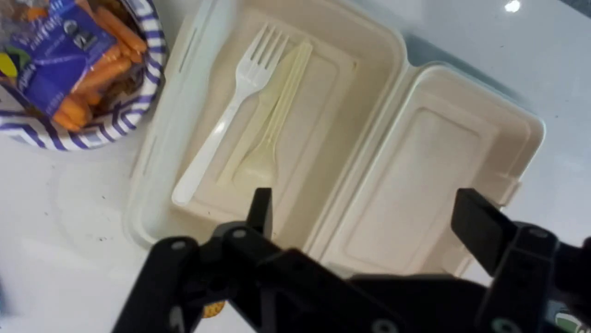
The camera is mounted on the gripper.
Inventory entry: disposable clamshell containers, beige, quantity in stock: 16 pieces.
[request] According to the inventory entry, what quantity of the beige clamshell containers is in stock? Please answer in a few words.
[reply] 16 pieces
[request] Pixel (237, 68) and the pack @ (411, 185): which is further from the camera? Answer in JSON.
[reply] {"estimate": "pack @ (411, 185)"}
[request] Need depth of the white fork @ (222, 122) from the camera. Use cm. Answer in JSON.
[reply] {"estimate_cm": 29.8}
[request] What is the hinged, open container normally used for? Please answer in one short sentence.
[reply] It is normally used for holding and carrying a meal.
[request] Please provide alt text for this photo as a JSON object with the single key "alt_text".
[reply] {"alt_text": "A black gripper above an open beige clamshell container holding disposable utensils, beside a bowl with a bag of carrots."}
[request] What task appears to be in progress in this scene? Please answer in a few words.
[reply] Packing or unpacking a takeaway container
